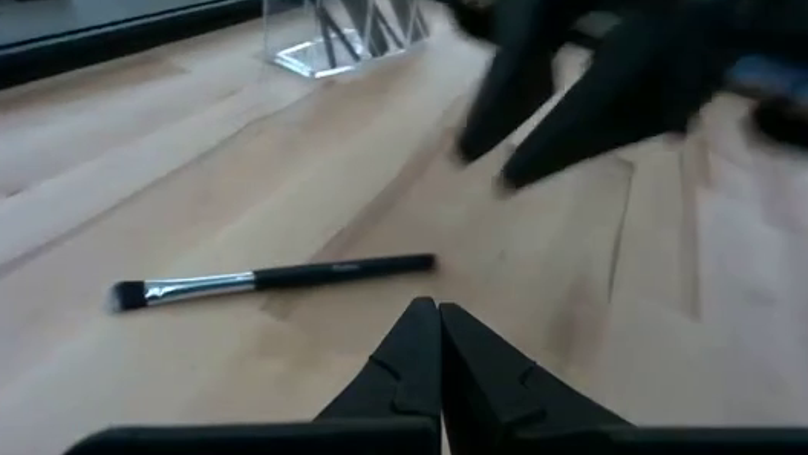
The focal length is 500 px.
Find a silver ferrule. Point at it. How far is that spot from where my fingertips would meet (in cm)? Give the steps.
Where the fingertips would meet: at (443, 322), depth ≈ 11.0 cm
Silver ferrule: at (164, 290), depth ≈ 19.3 cm
Ahead = object depth - fingertip depth = 19.3 - 11.0 = 8.3 cm
Right of the fingertips ≈ -10.1 cm
Down from the fingertips ≈ 0.2 cm
Distance = sqrt(ahead^2 + right^2 + down^2) = sqrt(8.3^2 + (-10.1)^2 + 0.2^2) = 13.1 cm
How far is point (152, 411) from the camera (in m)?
0.16
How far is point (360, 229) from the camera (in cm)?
24.9
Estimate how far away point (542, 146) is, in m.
0.18
